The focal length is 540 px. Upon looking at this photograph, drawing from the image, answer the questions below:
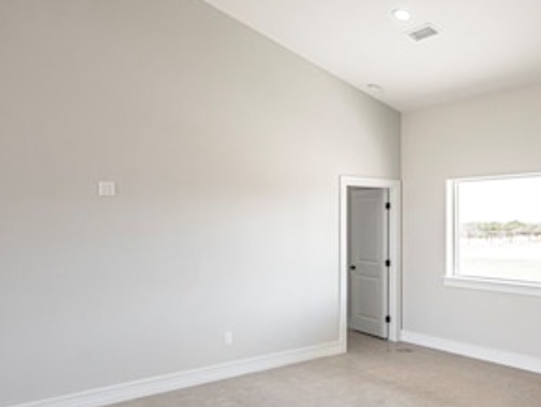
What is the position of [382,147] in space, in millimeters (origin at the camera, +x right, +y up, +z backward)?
(1363, 666, -6348)

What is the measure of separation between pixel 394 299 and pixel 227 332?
2.18 meters

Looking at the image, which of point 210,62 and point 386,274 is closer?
point 210,62

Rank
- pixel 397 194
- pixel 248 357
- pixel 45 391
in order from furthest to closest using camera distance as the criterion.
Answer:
1. pixel 397 194
2. pixel 248 357
3. pixel 45 391

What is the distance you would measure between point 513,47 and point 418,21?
85cm

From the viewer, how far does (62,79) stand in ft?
15.4

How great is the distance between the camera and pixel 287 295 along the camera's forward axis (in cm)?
565

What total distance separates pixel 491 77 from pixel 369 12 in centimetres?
143

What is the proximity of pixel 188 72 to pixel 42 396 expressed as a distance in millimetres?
2894

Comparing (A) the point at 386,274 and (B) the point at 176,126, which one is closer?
(B) the point at 176,126

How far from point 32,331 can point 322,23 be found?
342 cm

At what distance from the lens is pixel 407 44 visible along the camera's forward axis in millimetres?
4801

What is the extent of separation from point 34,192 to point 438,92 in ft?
12.6

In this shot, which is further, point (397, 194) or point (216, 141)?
point (397, 194)

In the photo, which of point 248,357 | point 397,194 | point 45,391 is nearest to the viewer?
point 45,391

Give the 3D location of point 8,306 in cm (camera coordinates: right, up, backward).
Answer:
(-185, -77, -445)

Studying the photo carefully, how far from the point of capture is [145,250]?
16.2ft

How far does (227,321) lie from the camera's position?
5.31 meters

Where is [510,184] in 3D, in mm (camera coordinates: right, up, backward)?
(2502, 200, -5282)

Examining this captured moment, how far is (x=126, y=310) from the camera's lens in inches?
191

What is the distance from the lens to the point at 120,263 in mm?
4855

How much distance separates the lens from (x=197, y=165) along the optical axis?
5202 mm

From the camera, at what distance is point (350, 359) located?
5.69 m
